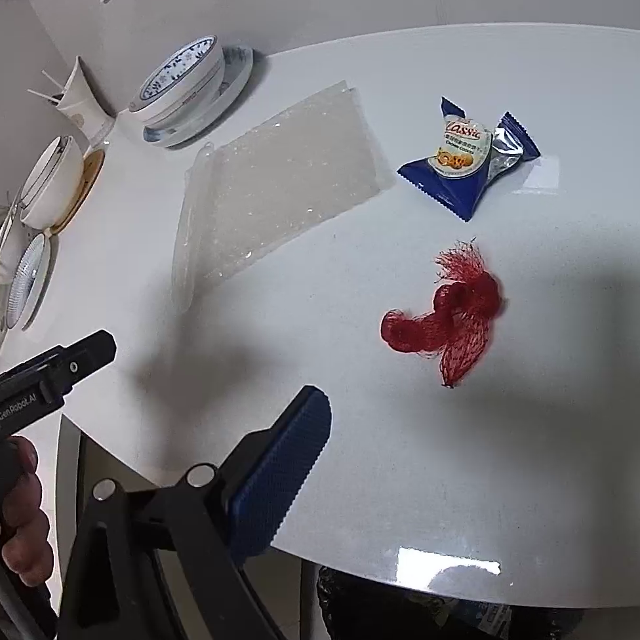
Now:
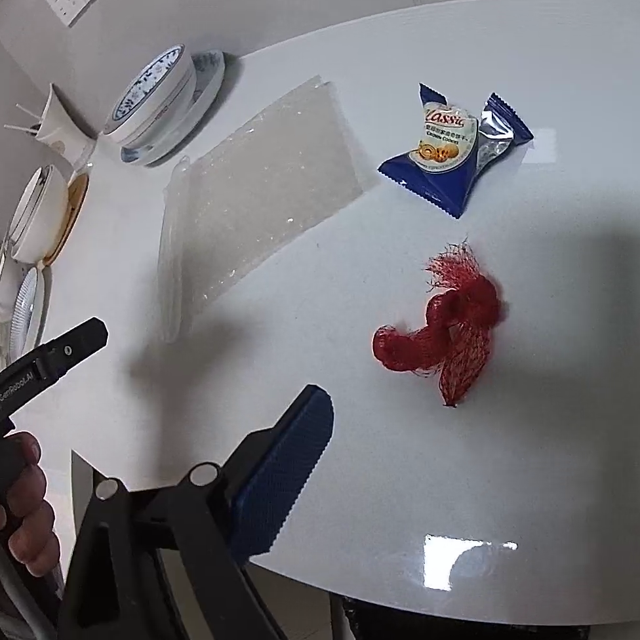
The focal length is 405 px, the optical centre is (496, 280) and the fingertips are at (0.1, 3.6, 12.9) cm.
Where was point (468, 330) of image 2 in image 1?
[470, 319]
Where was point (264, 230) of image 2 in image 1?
[284, 217]
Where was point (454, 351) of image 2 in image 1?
[456, 336]
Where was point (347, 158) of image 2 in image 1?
[369, 160]
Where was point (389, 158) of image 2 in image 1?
[409, 162]
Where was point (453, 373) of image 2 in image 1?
[454, 356]
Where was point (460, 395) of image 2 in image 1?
[458, 377]
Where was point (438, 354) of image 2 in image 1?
[441, 338]
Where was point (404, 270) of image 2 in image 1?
[414, 264]
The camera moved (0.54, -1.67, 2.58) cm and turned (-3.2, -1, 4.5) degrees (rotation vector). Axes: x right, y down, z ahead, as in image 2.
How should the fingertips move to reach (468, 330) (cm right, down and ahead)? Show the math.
In image 1: (470, 319)
Lens distortion: small
With the camera's turn undone = (470, 319) rotated by (3.2, 1, -4.5) degrees = (479, 298)
Parallax in y = 298 - 330 = -32 px
Pixels from centre = 298 - 280 = 18 px
Depth = (focal length * move down - pixels from centre * move ahead) / parallax = (405 * (-1.67) - 18 * 2.58) / (-32) = (-676.35 - 46.44) / (-32) = -722.79 / (-32) = 22.6 cm
Right of the camera = (x - centre x) * depth / focal length = (468 - 496) * 22.6 / 405 = -1.6 cm
Down from the camera = (y - centre y) * depth / focal length = (330 - 280) * 22.6 / 405 = 2.8 cm
Offset = (right, down, depth) - fingertips = (-1.6, 2.8, 22.6) - (0.1, 3.6, 12.9) = (-1.7, -0.8, 9.7) cm
Is that point where the fingertips would close? no
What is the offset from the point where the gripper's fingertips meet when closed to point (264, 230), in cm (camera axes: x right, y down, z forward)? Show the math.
In image 1: (284, 217)
Lens distortion: too large to triangulate
Depth by eye ≈ 28.7 cm
Right of the camera ≈ -18.7 cm
Down from the camera ≈ -4.0 cm
Offset = (right, down, depth) - fingertips = (-18.7, -4.0, 28.7) - (0.1, 3.6, 12.9) = (-18.8, -7.6, 15.8) cm
Is that point where the fingertips would close? no
